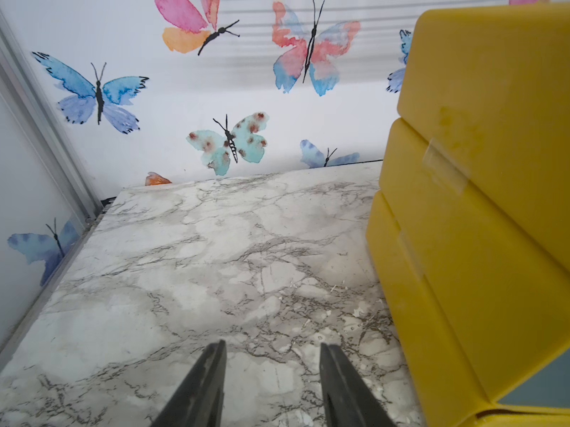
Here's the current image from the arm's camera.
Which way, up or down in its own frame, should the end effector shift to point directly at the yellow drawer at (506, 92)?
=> It's up.
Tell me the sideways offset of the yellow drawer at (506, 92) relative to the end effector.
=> It comes to 10.8 centimeters right.
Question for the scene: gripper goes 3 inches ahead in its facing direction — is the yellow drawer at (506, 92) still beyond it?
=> no
